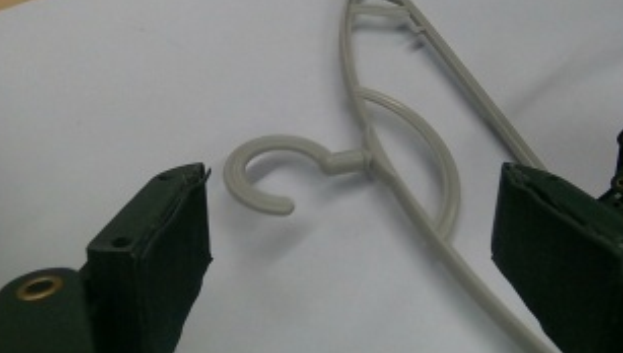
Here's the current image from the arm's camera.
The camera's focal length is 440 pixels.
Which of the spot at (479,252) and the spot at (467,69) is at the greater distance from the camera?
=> The spot at (467,69).
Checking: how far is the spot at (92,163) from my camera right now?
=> ~26.4 centimetres.
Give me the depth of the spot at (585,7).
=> ~40.6 centimetres.
